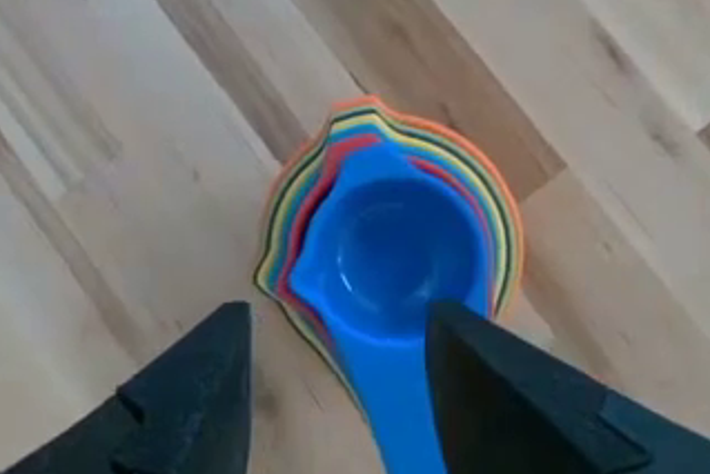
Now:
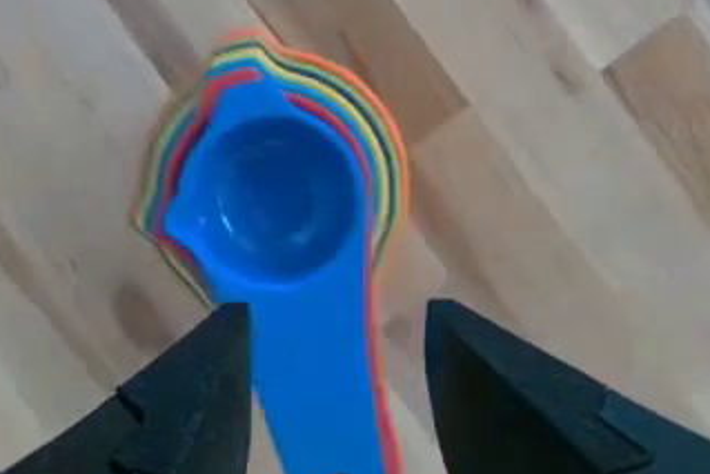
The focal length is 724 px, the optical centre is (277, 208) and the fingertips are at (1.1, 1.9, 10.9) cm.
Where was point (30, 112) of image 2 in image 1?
[140, 182]
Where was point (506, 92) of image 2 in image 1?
[604, 154]
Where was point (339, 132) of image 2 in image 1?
[459, 192]
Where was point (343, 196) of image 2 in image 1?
[464, 255]
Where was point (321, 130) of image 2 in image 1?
[442, 190]
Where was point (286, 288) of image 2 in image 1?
[405, 344]
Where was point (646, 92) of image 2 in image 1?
out of view
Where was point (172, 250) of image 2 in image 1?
[294, 308]
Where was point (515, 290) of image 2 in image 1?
[623, 352]
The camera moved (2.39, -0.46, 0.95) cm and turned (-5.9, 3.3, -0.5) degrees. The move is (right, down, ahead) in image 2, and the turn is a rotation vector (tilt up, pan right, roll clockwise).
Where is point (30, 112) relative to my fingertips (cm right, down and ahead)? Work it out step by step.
In image 1: (140, 182)
Lens distortion: small
Without the rotation = (140, 182) rotated by (5.9, -3.3, 0.5) degrees = (95, 105)
Parallax in x = 95 - 30 = 65 px
Pixels from centre = 95 - 277 = -182 px
Depth = (focal length * move right - pixels from centre * move ahead) / parallax = (724 * 2.39 - (-182) * 0.95) / 65 = (1730.36 - (-172.9)) / 65 = 1903.26 / 65 = 29.3 cm
Right of the camera = (x - centre x) * depth / focal length = (30 - 277) * 29.3 / 724 = -10.0 cm
Down from the camera = (y - centre y) * depth / focal length = (112 - 208) * 29.3 / 724 = -3.9 cm
Offset = (right, down, depth) - fingertips = (-10.0, -3.9, 29.3) - (1.1, 1.9, 10.9) = (-11.1, -5.8, 18.4) cm
Would closing now pinch that exact spot? no
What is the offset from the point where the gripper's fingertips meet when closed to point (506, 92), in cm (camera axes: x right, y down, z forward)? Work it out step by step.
In image 1: (604, 154)
Lens distortion: small
Without the rotation = (604, 154) rotated by (5.9, -3.3, 0.5) degrees = (560, 83)
Parallax in x = 560 - 506 = 54 px
Pixels from centre = 560 - 277 = 283 px
Depth = (focal length * move right - pixels from centre * move ahead) / parallax = (724 * 2.39 - 283 * 0.95) / 54 = (1730.36 - 268.85) / 54 = 1461.51 / 54 = 27.1 cm
Right of the camera = (x - centre x) * depth / focal length = (506 - 277) * 27.1 / 724 = 8.6 cm
Down from the camera = (y - centre y) * depth / focal length = (92 - 208) * 27.1 / 724 = -4.3 cm
Offset = (right, down, depth) - fingertips = (8.6, -4.3, 27.1) - (1.1, 1.9, 10.9) = (7.5, -6.2, 16.2) cm
Would closing now pinch that exact spot? no
